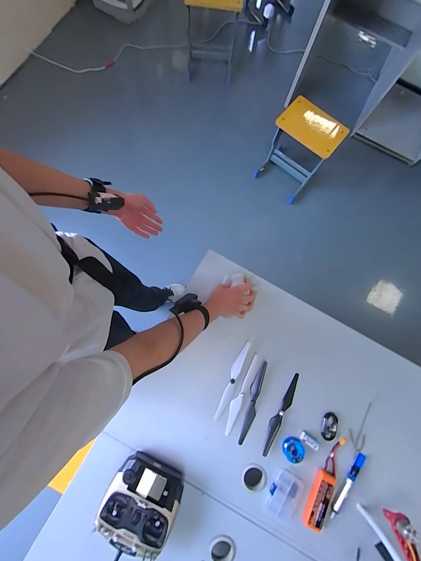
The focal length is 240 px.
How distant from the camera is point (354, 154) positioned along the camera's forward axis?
5.538 ft

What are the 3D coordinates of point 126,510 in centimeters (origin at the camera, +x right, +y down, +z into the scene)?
(-19.8, 54.3, 55.7)

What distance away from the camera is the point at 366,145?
1.68 metres

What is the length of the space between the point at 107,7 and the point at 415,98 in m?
2.32

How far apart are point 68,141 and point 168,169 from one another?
30.66 inches

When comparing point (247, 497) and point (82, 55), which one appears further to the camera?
point (82, 55)

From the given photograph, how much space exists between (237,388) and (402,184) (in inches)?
72.99

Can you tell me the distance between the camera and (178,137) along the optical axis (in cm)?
205.4

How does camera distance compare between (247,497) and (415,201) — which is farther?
(415,201)

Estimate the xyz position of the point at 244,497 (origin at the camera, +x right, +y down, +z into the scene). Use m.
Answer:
(0.091, 0.584, 0.636)

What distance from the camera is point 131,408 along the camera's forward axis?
66.9 cm

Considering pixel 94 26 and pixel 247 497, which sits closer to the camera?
pixel 247 497

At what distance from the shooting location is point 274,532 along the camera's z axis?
627 mm

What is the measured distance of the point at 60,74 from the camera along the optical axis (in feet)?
5.43

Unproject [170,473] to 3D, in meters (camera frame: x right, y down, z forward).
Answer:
(-0.102, 0.490, 0.598)

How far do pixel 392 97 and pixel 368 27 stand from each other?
20.54 inches

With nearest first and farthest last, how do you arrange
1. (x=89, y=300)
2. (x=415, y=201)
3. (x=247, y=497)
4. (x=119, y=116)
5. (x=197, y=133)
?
(x=89, y=300)
(x=247, y=497)
(x=415, y=201)
(x=119, y=116)
(x=197, y=133)

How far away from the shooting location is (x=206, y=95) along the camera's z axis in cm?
196.1

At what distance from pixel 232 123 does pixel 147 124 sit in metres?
0.71

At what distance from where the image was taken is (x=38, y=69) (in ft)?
5.28

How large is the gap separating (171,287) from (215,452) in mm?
915

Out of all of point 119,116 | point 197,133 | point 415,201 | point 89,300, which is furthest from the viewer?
point 197,133

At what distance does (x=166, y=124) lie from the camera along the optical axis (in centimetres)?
198.7
